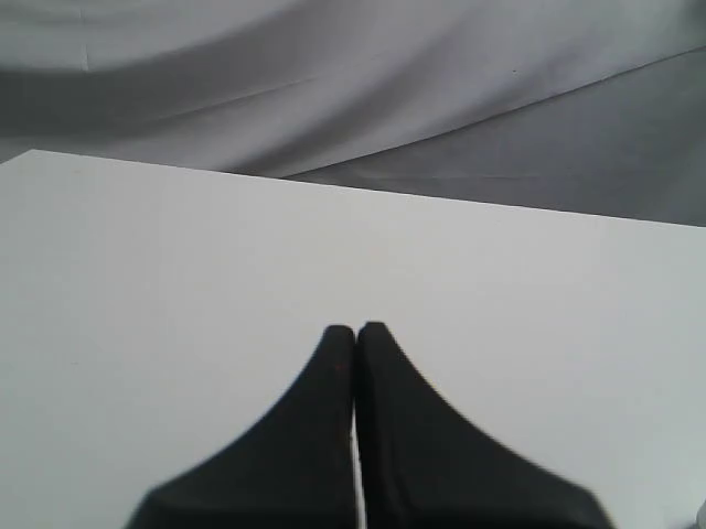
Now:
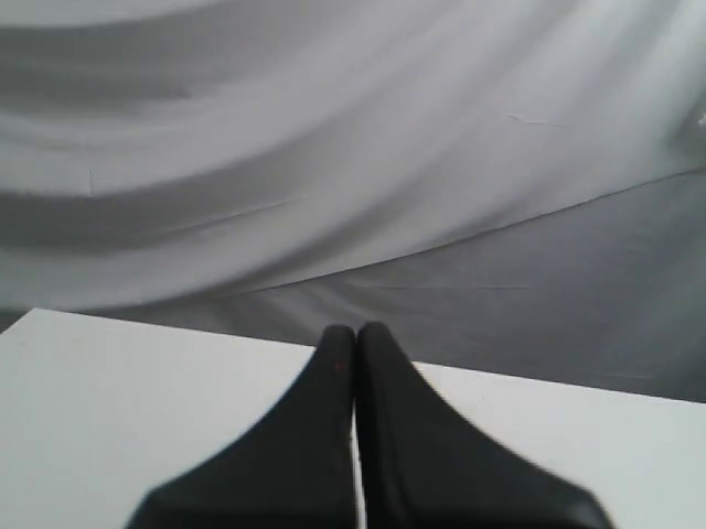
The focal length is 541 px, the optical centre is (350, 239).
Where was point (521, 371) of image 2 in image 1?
hidden
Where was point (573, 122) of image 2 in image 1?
out of view
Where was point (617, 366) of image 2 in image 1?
hidden
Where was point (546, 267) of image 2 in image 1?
[559, 154]
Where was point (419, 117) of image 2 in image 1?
out of view
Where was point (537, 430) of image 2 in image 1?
[556, 245]
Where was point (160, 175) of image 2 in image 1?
[158, 50]
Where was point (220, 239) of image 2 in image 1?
[221, 124]
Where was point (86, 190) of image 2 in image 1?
[82, 66]
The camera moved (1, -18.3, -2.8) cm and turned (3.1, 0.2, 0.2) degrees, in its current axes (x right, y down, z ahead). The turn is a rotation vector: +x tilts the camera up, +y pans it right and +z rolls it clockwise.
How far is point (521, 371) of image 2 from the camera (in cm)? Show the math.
Match in image 1: hidden, so can't triangulate
Estimated depth ≈ 135.3 cm
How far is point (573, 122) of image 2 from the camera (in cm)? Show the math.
Match in image 1: out of view, so can't triangulate
Estimated depth ≈ 107.1 cm
